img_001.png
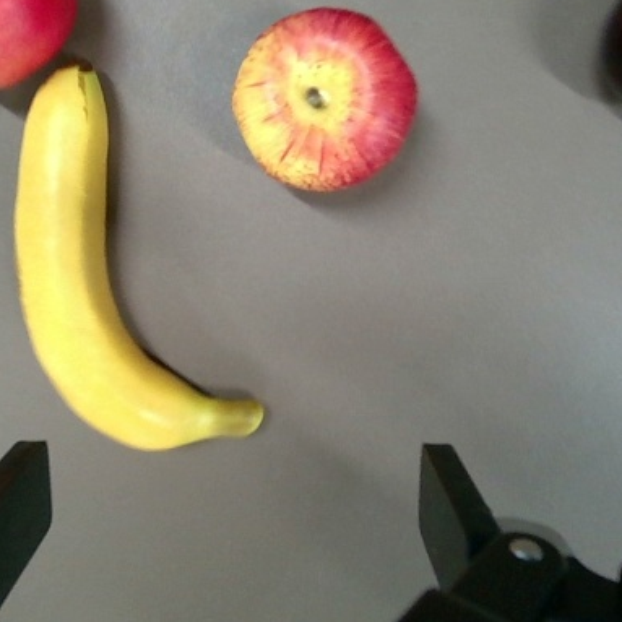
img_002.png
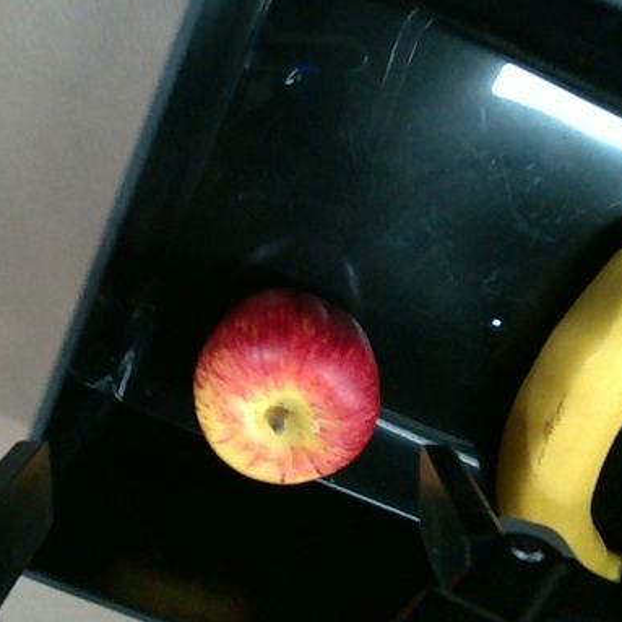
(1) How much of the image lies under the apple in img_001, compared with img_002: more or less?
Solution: more
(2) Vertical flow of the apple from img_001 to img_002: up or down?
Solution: down
